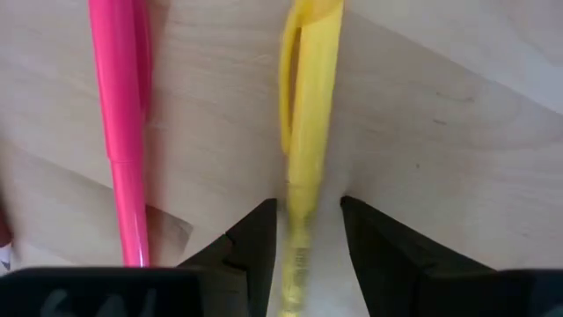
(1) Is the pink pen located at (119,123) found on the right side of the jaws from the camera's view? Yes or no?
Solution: no
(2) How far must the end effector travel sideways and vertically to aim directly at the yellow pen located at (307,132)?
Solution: 0.3 cm to the left, 3.2 cm up
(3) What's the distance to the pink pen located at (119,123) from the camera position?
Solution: approx. 9.6 cm
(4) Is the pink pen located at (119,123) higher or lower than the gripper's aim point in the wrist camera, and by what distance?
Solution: 3.3 cm up
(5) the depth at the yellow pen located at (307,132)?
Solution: approx. 8.9 cm
